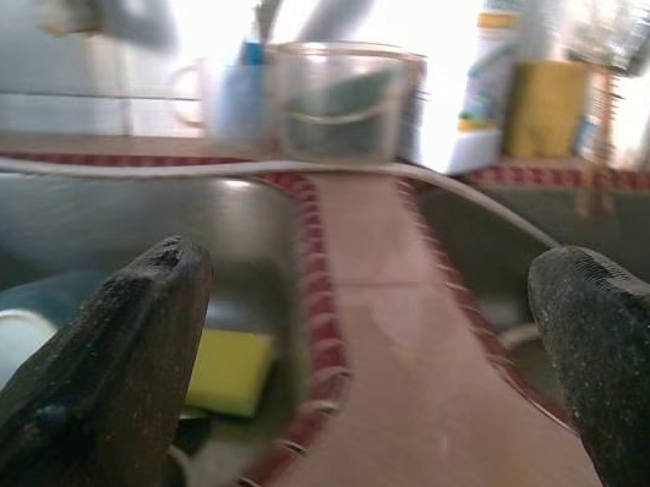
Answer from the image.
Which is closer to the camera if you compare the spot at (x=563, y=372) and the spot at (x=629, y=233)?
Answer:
the spot at (x=563, y=372)
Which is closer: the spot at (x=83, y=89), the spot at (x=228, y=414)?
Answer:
the spot at (x=228, y=414)
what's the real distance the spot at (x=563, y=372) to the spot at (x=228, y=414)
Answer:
0.308 m
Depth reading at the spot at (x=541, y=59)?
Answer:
0.447 m
